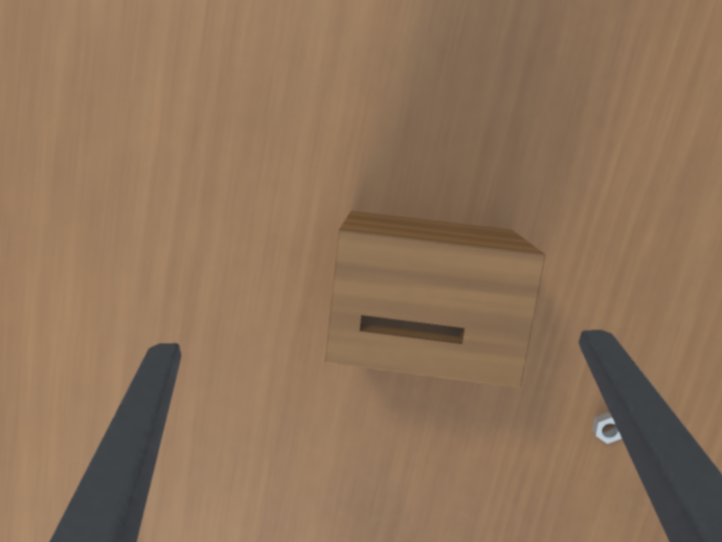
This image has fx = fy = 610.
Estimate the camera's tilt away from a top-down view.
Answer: 12 degrees
